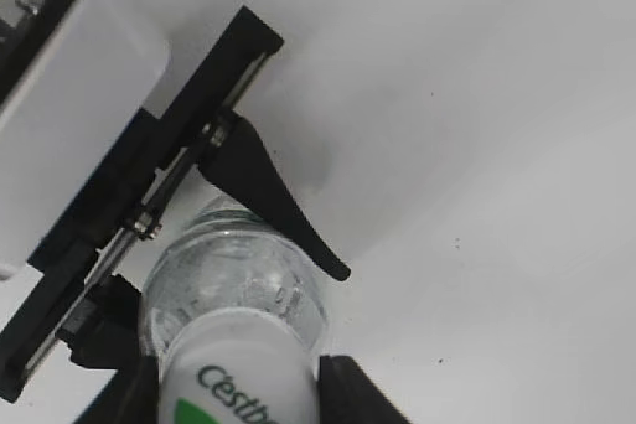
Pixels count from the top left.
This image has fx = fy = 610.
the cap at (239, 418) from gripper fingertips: 7 millimeters
